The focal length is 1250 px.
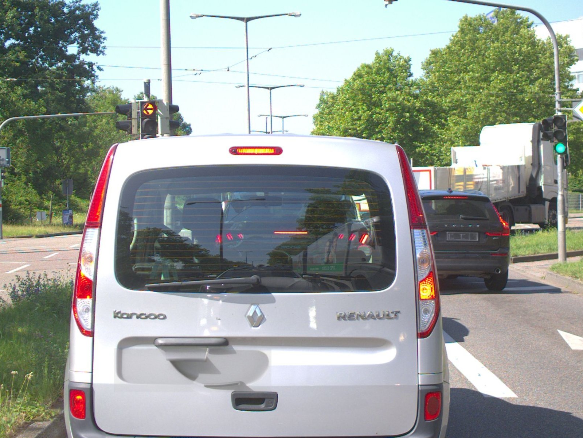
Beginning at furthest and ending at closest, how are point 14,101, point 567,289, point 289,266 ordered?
point 14,101, point 567,289, point 289,266

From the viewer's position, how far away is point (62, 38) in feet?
241

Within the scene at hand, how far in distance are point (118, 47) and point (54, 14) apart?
171 inches

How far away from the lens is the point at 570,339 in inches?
530

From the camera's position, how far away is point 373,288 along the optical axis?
544 cm

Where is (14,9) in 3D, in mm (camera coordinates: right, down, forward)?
(-15685, -11765, 70435)

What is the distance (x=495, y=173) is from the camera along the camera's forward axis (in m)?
36.0

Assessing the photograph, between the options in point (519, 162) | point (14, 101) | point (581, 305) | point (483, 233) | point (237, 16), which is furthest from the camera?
point (14, 101)

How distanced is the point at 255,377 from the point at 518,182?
3491 centimetres

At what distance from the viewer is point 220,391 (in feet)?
18.2

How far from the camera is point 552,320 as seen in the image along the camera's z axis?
1553cm

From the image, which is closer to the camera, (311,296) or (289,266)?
(311,296)

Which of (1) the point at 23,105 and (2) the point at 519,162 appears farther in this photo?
(1) the point at 23,105

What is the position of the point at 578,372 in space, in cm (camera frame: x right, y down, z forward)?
(254, 134, 1108)

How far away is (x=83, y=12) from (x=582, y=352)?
65597 mm

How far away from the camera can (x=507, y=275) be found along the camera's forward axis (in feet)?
63.3

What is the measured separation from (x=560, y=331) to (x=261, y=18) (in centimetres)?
4703

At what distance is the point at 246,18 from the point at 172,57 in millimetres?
36423

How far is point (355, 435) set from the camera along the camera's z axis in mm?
5340

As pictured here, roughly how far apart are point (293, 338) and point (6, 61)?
6579 cm

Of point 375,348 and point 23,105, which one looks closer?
point 375,348

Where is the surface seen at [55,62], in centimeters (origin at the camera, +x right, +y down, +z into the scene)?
(-1396, -919, 7362)

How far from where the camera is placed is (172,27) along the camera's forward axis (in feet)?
78.1
